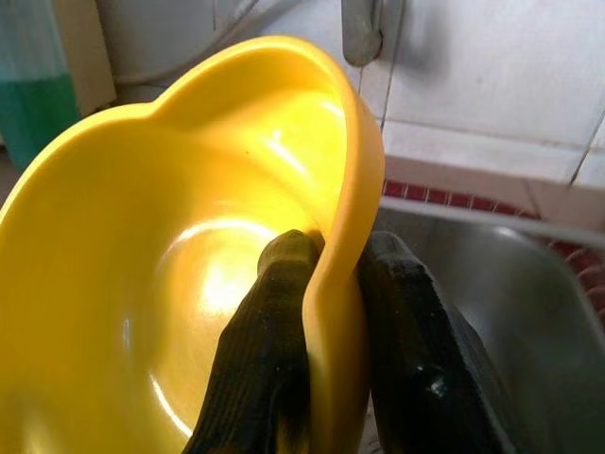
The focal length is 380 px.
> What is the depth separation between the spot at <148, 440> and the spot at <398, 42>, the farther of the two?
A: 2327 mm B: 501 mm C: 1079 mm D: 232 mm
D: 232 mm
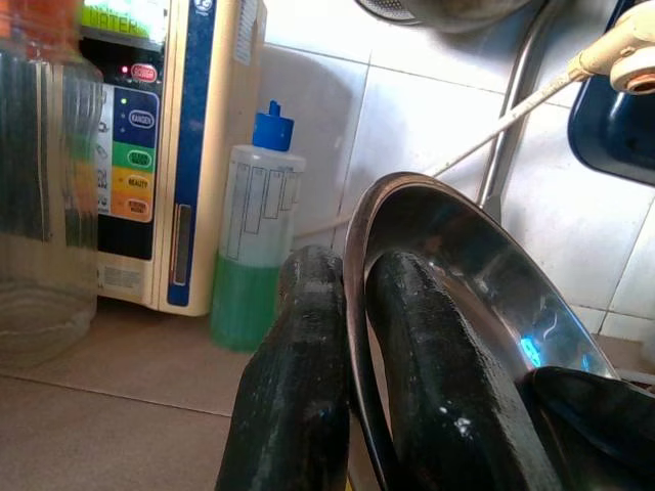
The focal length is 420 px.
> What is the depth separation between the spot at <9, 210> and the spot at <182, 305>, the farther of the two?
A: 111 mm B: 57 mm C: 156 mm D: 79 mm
D: 79 mm
